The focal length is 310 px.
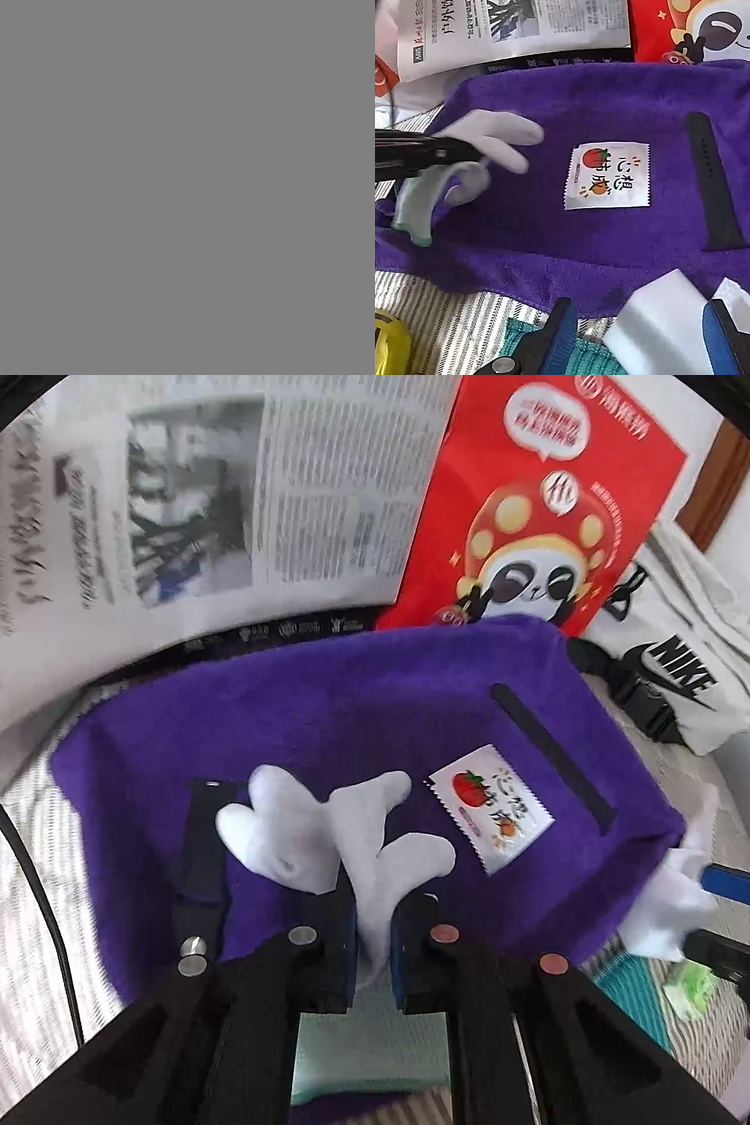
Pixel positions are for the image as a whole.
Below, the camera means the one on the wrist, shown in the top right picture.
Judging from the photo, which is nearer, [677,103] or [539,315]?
[539,315]

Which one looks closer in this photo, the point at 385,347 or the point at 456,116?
the point at 385,347

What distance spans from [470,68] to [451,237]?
10.07 inches

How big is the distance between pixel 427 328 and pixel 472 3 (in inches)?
12.82

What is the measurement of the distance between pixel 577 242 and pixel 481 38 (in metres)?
0.26

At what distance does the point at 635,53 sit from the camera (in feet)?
0.96

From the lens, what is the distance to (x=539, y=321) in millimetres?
190

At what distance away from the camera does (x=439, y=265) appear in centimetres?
21.1

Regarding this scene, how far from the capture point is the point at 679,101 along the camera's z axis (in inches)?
10.52

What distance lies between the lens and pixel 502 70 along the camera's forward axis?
35.5 centimetres

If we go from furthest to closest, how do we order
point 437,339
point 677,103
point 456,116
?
point 456,116 → point 677,103 → point 437,339

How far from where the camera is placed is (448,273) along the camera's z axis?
0.700 ft

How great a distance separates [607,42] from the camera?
292mm

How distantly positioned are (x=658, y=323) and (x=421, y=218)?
17.2cm

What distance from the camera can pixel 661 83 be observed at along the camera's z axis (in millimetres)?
270

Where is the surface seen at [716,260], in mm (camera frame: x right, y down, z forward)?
(95, 45, 174)

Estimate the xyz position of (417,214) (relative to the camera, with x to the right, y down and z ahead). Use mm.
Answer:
(-105, 16, 207)
